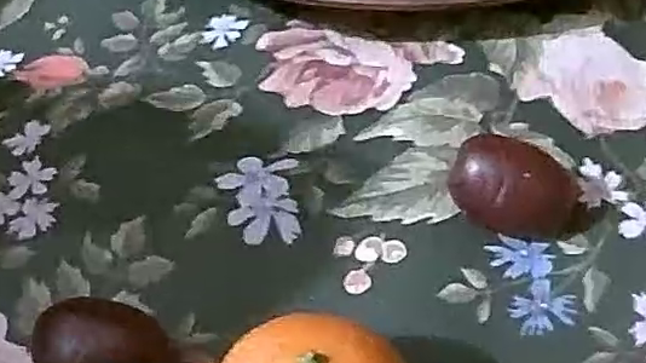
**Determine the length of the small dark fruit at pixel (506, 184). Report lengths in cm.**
3 cm

